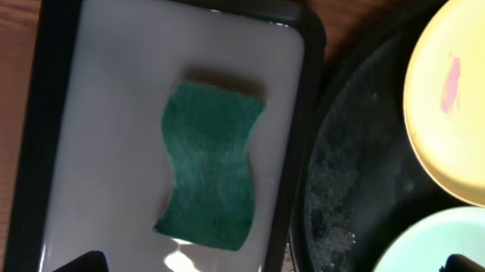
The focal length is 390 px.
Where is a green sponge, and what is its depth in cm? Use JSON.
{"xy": [210, 114], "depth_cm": 26.8}
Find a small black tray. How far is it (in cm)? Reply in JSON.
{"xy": [368, 190], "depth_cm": 31.5}
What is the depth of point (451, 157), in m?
0.317
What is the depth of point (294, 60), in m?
0.300
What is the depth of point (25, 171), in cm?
25.4
